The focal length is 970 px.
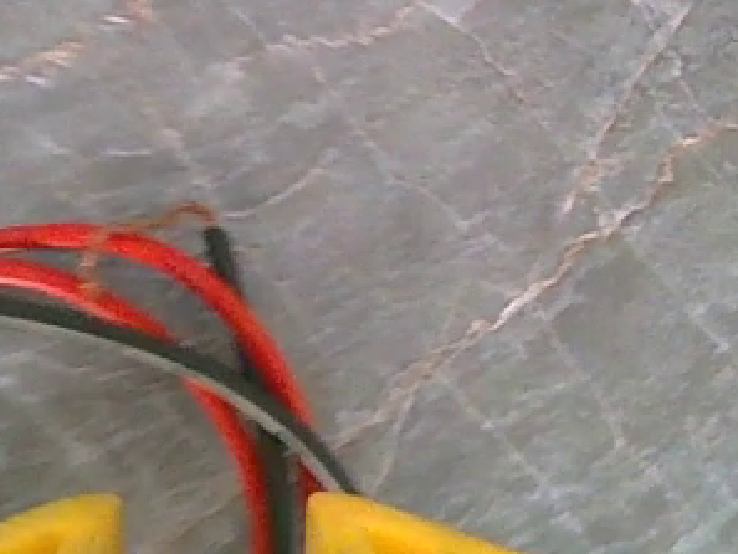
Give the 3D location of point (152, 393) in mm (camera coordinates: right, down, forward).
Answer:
(-29, 16, 129)

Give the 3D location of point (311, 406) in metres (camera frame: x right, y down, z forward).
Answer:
(-0.008, 0.017, 0.134)

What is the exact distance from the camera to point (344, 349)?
5.33 inches

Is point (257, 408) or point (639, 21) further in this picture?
point (639, 21)

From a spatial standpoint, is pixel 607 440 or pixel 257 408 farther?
pixel 607 440

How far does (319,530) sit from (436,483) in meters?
0.053

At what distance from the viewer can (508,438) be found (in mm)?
141

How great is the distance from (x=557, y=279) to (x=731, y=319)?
0.026 meters

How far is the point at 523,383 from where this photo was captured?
141mm

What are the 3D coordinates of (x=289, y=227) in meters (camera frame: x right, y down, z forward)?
(-0.011, -0.007, 0.133)

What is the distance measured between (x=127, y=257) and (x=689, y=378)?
81 millimetres

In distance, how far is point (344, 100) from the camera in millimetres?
134

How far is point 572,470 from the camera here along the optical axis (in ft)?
0.470

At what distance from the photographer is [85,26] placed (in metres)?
0.126

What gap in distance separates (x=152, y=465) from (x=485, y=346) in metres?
0.048

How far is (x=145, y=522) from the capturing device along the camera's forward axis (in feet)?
0.426

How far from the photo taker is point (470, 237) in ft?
0.456

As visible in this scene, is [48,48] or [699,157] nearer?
[48,48]

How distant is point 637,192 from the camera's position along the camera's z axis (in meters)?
0.144

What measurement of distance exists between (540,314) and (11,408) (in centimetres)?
7.3

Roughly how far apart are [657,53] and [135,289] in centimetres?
8.2
